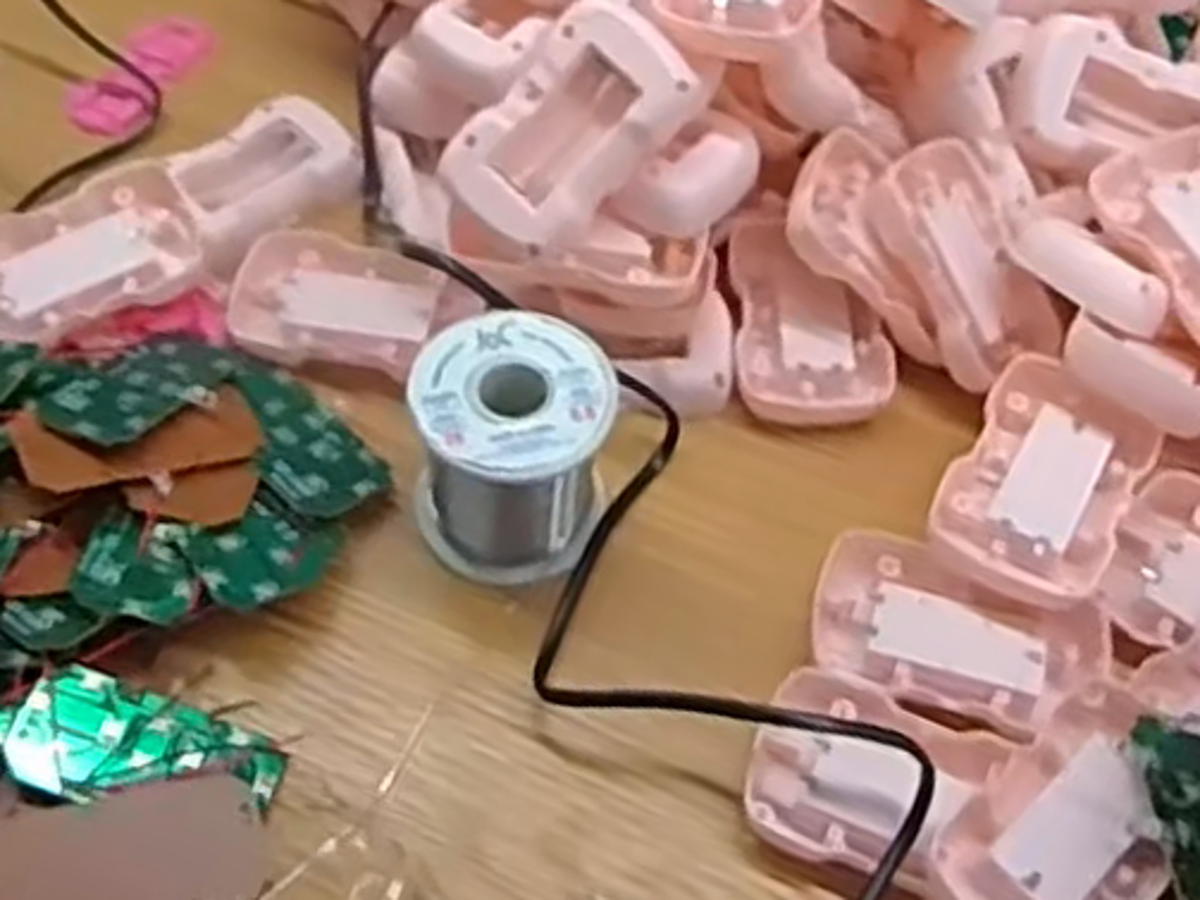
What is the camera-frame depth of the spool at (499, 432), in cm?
45.3
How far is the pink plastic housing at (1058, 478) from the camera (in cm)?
46.2
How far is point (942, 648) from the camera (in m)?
0.439
